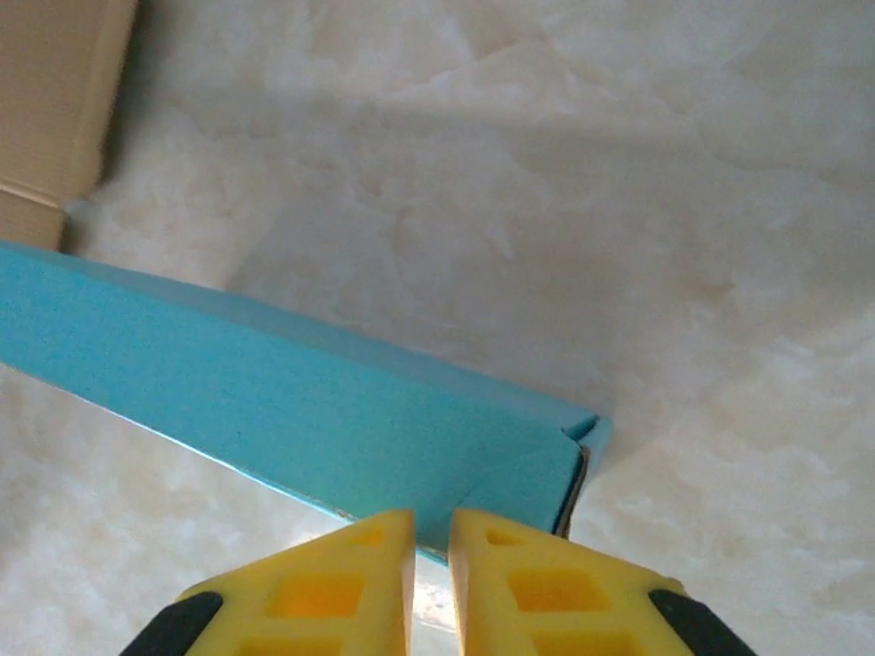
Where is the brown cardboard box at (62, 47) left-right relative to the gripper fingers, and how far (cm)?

left 23.0

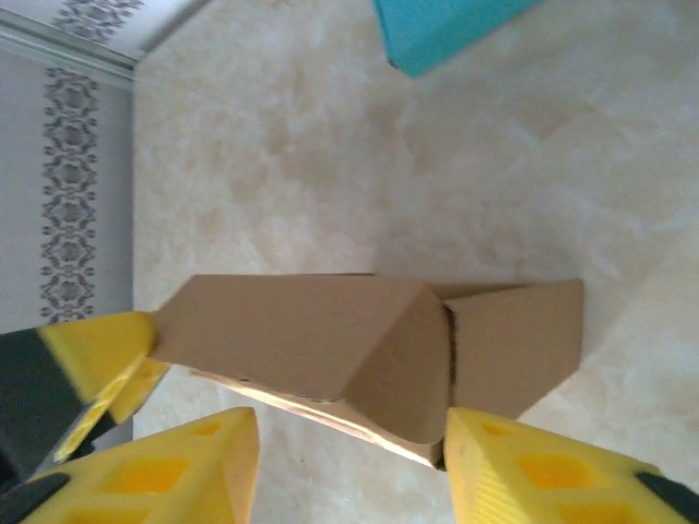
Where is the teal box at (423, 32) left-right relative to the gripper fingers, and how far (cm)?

right 4.9

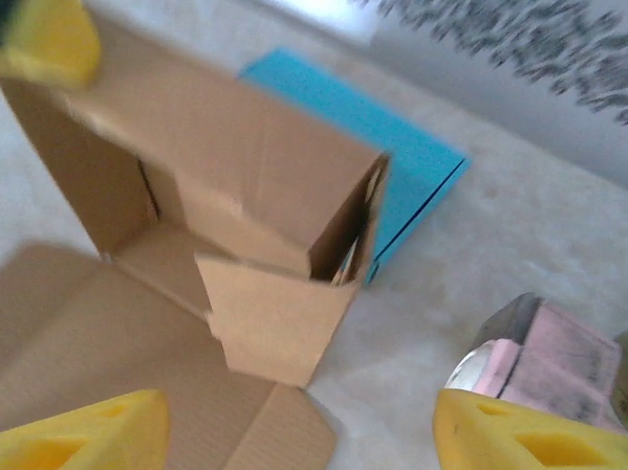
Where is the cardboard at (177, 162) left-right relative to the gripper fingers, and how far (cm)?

left 4.2

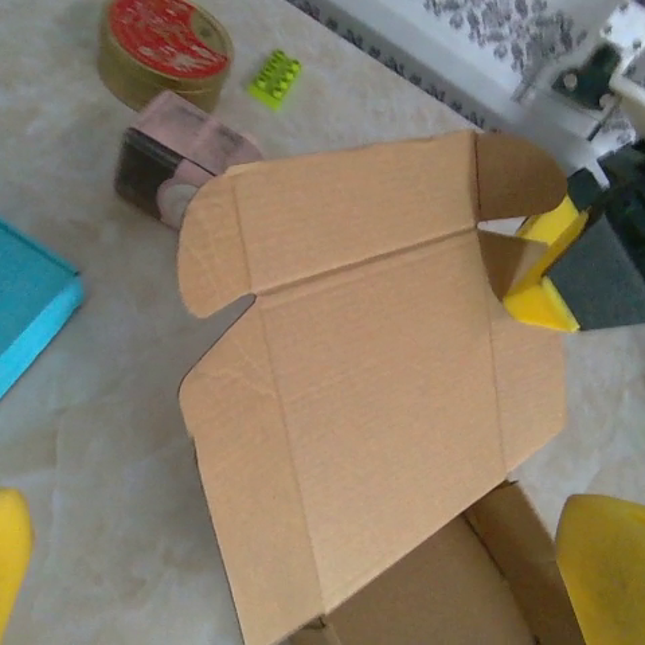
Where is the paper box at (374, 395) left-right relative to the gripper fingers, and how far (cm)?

right 3.7

